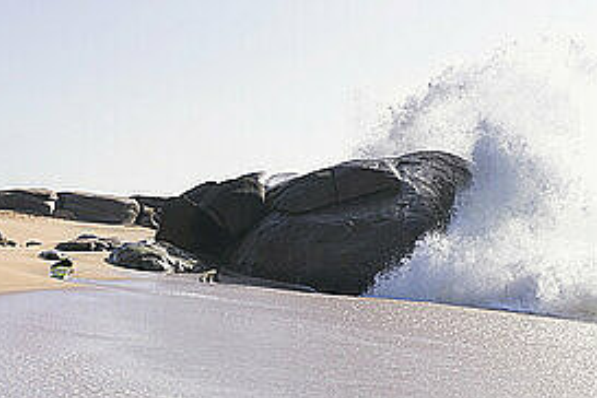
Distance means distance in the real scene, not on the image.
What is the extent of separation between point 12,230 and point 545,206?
732 inches

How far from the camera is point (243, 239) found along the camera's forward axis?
21963 mm

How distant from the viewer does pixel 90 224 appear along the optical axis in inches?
1714

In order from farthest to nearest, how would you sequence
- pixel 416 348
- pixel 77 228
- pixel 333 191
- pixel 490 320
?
pixel 77 228
pixel 333 191
pixel 490 320
pixel 416 348

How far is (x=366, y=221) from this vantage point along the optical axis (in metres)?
19.6

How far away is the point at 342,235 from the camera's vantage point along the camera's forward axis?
19.5 m

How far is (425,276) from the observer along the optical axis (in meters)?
17.8

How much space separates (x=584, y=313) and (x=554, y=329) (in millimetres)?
2816

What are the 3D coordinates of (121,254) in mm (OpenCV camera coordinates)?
(-3785, 1194, 20624)

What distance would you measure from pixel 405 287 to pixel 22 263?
776 cm

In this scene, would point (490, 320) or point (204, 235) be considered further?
point (204, 235)

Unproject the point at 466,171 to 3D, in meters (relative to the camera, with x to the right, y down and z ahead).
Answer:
(3.60, -0.58, 21.70)

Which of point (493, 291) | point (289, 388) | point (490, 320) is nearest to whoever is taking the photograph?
point (289, 388)

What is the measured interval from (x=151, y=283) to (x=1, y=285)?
3.00 m

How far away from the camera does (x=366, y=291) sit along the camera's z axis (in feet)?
60.7

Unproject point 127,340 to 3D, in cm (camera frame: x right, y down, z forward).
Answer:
(-180, 150, 1020)

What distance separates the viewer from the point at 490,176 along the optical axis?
2126 centimetres

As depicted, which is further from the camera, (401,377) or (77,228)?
(77,228)

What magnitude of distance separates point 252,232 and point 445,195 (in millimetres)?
4180

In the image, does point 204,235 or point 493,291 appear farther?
point 204,235

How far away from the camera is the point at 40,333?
10.3m

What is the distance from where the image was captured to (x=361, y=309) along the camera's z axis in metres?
14.3

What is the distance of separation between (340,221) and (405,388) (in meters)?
11.7
